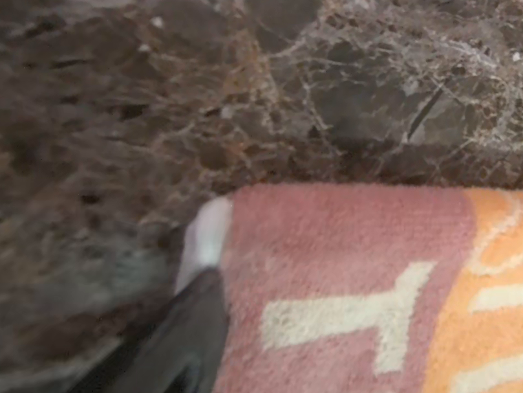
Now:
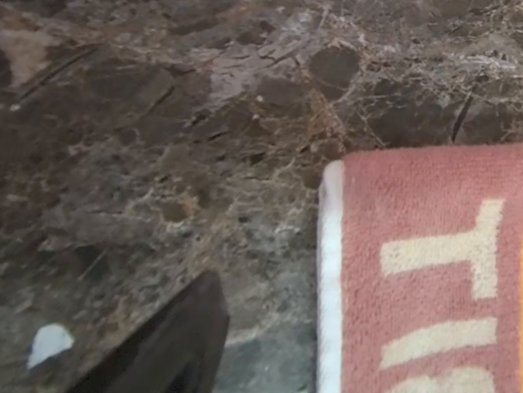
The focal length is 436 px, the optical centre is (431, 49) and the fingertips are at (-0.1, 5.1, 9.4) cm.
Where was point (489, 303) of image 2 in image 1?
[391, 377]
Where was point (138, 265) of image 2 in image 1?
out of view
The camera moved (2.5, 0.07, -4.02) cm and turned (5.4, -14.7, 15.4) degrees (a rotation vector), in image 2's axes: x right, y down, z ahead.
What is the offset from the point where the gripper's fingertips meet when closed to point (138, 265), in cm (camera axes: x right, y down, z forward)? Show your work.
Match in image 1: out of view, so can't triangulate
Estimated depth ≈ 12.6 cm
Right of the camera ≈ -8.5 cm
Down from the camera ≈ 5.8 cm
From the fingertips = (right, down, depth) - fingertips = (-8.5, 5.8, 12.6) - (-0.1, 5.1, 9.4) = (-8.4, 0.7, 3.2) cm
Would the fingertips close on that exact spot? no
